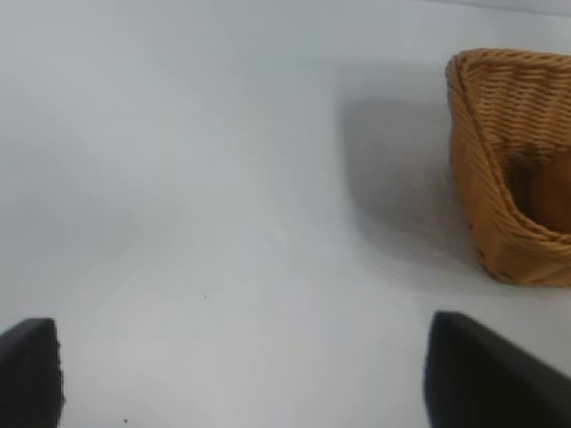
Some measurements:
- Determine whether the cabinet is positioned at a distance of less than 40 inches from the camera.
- I'd need a view that shows the cabinet, and this one doesn't.
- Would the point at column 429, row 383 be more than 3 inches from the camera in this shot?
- Yes.
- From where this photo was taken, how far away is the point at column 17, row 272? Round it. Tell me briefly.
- Around 16 inches.
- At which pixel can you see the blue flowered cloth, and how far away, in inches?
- No blue flowered cloth in view, so I can't say.
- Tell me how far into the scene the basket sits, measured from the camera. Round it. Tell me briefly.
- 17 inches, roughly.
